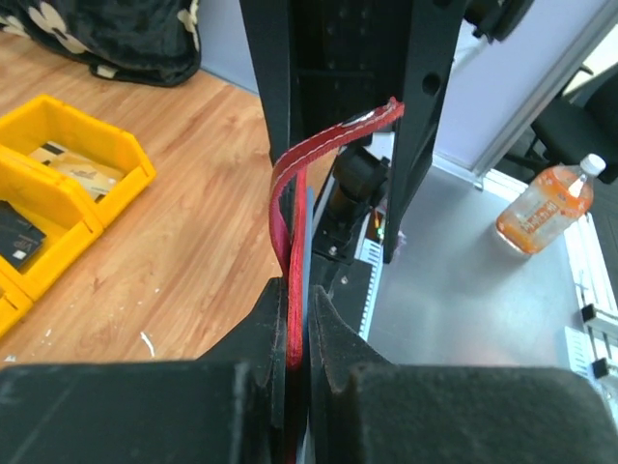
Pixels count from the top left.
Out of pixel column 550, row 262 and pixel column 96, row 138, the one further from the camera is pixel column 550, row 262.
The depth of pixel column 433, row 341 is 60.3 centimetres.
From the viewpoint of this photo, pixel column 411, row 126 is 18.4 centimetres away.
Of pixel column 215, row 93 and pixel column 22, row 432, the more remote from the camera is pixel column 215, row 93.
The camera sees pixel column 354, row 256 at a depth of 65.9 centimetres.
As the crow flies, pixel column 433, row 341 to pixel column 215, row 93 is 59.8 centimetres.
